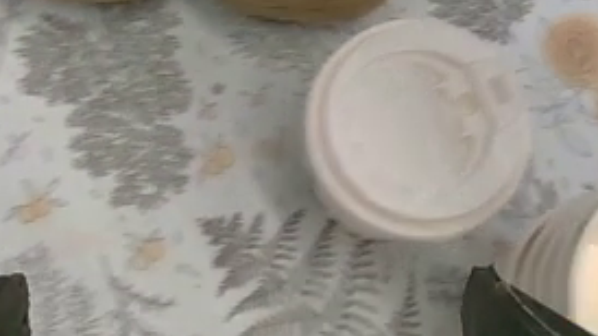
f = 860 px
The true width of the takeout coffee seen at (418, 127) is 8.6 centimeters.
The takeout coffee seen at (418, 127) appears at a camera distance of 33.0 centimeters.
